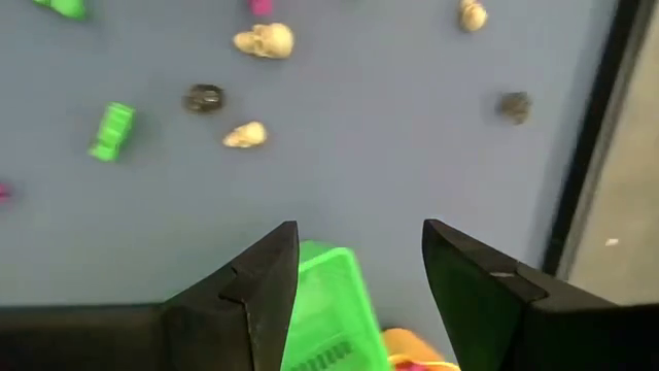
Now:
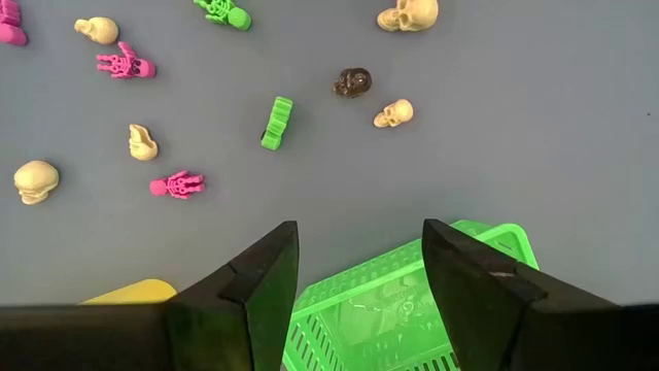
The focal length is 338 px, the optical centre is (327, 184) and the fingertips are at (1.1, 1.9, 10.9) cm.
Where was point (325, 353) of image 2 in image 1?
out of view
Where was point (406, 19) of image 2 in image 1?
[261, 45]
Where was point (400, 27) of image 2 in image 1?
[255, 52]
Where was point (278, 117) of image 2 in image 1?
[112, 126]
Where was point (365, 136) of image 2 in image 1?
[214, 154]
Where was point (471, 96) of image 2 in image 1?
[322, 125]
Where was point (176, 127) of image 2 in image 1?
out of view
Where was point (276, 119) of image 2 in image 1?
[109, 127]
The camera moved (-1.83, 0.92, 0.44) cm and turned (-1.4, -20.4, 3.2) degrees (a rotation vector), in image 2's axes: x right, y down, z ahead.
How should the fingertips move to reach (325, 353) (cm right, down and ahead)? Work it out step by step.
In image 1: out of view, so can't triangulate
Estimated depth ≈ 23.5 cm
Right of the camera ≈ -0.1 cm
Down from the camera ≈ 11.9 cm
From the fingertips = (right, down, depth) - fingertips = (-0.1, 11.9, 23.5) - (1.1, 1.9, 10.9) = (-1.2, 10.0, 12.6) cm
Would closing now pinch that exact spot? no
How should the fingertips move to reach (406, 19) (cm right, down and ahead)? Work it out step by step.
In image 1: (261, 45)
Lens distortion: small
Without the rotation = (261, 45) rotated by (1.4, 20.4, -3.2) degrees = (375, 37)
Disparity in x = 375 - 406 = -31 px
Pixels from centre = 375 - 327 = 48 px
Depth = (focal length · move right - pixels from centre · move ahead) / disparity = (338 · (-1.83) - 48 · 0.44) / (-31) = (-618.54 - 21.12) / (-31) = -639.66 / (-31) = 20.6 cm
Right of the camera ≈ 4.9 cm
Down from the camera ≈ -10.2 cm
From the fingertips = (right, down, depth) - fingertips = (4.9, -10.2, 20.6) - (1.1, 1.9, 10.9) = (3.8, -12.1, 9.7) cm
Would closing now pinch that exact spot? no
